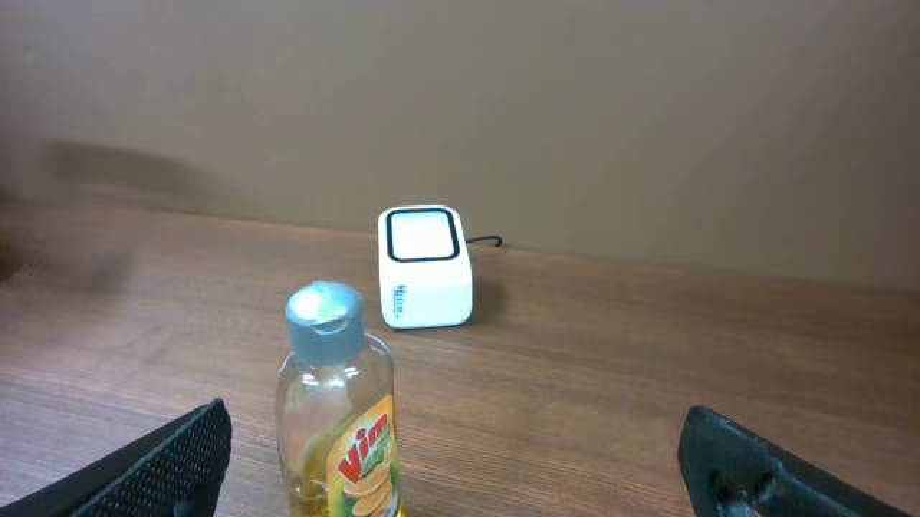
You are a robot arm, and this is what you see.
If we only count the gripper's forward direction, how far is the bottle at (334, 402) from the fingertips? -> 8.3 cm.
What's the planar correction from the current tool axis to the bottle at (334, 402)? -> Left by 5.2 cm; down by 6.8 cm.
